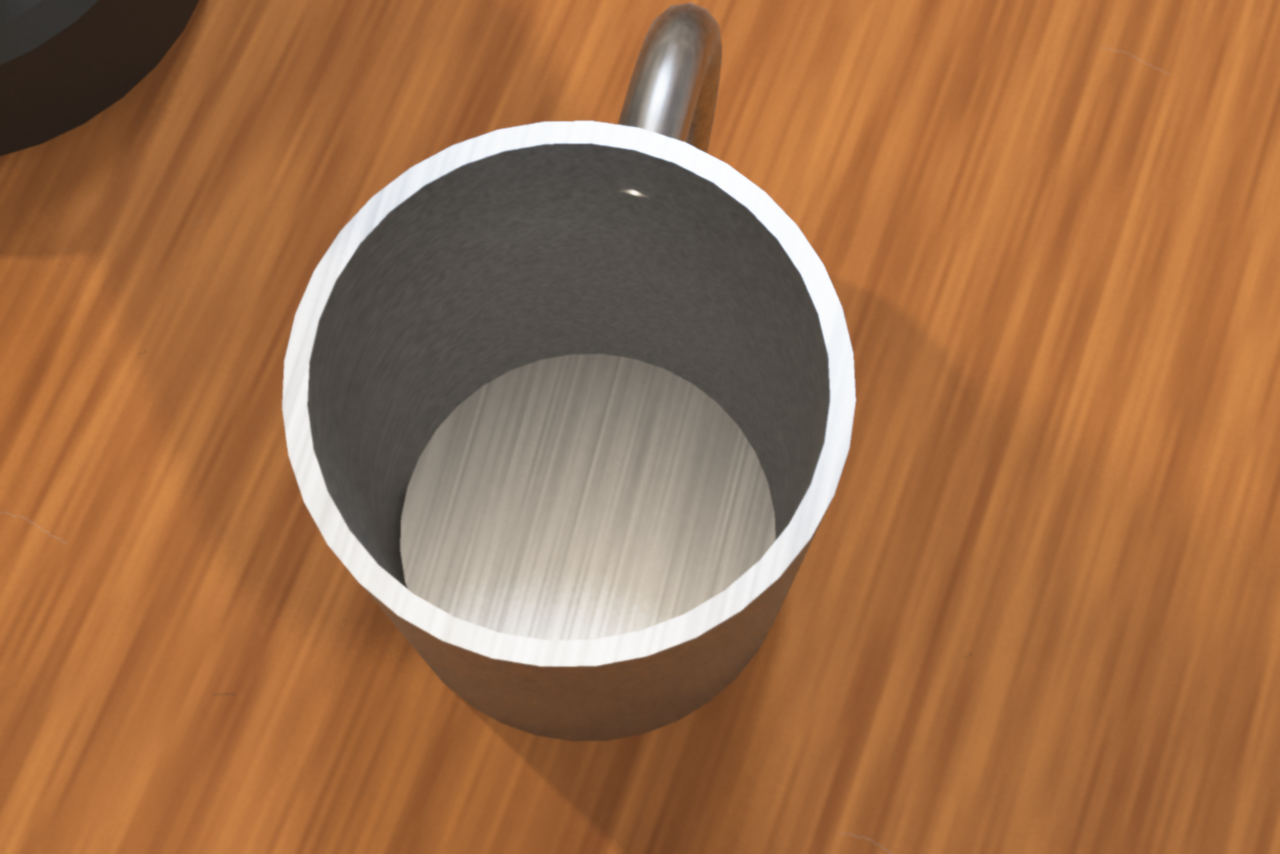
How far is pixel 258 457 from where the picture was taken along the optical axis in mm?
290

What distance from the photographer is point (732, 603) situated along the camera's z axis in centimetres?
19.4

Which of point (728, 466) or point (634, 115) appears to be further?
point (728, 466)

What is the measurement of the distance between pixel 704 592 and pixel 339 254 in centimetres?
10.0

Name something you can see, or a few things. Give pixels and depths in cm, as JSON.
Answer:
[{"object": "mug", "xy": [576, 406], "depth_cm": 28.8}]

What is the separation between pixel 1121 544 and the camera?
28.5 centimetres

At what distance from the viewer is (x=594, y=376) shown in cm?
29.0

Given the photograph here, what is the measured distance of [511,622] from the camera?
0.277m

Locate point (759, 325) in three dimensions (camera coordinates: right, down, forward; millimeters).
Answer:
(17, -15, 238)

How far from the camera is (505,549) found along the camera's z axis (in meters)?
0.281

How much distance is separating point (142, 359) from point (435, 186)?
0.106 m

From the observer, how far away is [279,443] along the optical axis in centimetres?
29.0

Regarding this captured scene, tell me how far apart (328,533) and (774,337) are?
72mm

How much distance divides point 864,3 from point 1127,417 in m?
0.093

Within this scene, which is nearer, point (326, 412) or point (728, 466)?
point (326, 412)

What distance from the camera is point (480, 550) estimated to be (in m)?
0.281

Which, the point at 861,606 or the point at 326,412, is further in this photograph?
the point at 861,606

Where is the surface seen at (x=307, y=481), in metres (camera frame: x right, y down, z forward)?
(-0.040, 0.007, 0.199)
